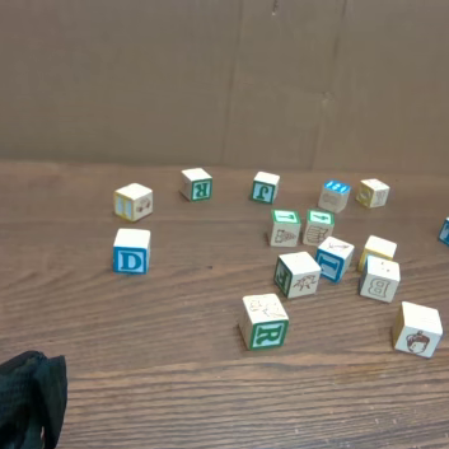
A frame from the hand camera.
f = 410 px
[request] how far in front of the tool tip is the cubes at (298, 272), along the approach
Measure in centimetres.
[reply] 24.6 cm
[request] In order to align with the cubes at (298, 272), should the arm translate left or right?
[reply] right
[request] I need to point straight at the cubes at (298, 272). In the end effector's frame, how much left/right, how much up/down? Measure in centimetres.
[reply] right by 3.9 cm, then down by 12.6 cm
